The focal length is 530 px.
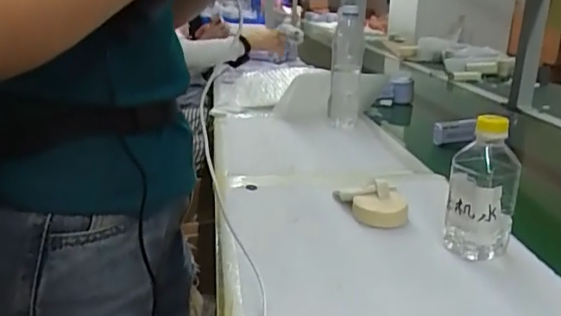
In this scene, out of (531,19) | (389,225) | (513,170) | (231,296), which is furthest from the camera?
(531,19)

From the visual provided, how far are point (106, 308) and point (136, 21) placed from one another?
246 millimetres

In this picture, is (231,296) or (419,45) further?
(419,45)

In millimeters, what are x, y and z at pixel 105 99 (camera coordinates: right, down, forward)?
(-141, -47, 429)

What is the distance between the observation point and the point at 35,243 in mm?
420

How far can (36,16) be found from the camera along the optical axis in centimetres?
35.5

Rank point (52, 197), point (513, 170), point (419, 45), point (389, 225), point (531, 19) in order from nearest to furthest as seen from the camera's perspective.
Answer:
point (52, 197) → point (513, 170) → point (389, 225) → point (531, 19) → point (419, 45)

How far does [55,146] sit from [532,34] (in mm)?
1034

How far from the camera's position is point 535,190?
1125 mm

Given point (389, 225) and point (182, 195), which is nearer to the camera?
point (182, 195)

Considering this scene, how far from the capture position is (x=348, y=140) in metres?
1.05

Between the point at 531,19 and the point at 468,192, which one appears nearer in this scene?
the point at 468,192

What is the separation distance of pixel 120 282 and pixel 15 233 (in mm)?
101

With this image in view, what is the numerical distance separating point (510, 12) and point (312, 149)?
2007 mm

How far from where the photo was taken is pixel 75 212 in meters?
0.44

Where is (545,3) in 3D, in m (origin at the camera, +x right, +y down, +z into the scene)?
(0.580, -0.337, 1.161)

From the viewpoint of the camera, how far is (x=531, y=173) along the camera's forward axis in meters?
1.09

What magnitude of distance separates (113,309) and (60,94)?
192mm

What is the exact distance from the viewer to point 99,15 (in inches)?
13.71

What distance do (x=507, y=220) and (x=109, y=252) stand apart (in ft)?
1.30

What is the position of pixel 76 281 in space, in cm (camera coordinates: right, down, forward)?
(-16.9, 10.2, 44.1)

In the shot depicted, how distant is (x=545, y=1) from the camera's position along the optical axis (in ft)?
3.79

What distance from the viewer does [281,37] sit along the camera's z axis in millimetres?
1747
